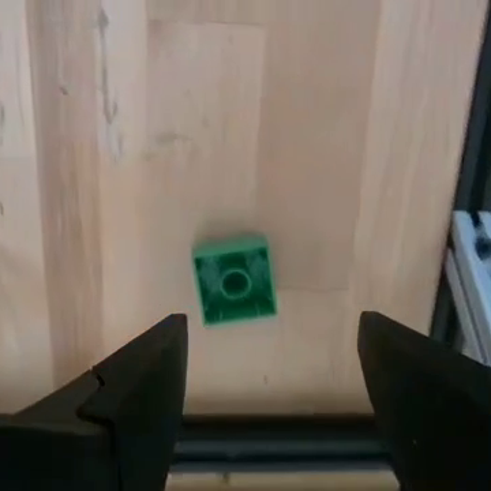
What distance separates the small green brick seen at (x=231, y=261) from the camera? Report lengths in inches.
=> That's 6.9 inches.
Not the length, the width: how wide is the small green brick seen at (x=231, y=261)? Report lengths in inches.
=> Best guess: 1.2 inches.
